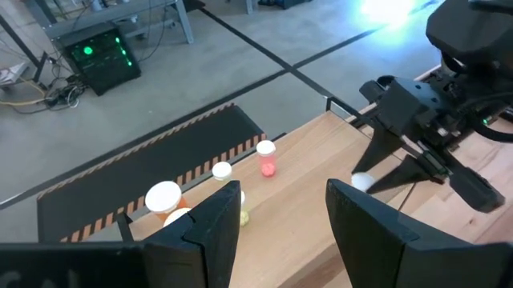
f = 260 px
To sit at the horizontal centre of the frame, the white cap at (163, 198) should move right.
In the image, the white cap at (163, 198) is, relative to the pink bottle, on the left.
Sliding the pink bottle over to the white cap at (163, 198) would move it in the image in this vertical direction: down.
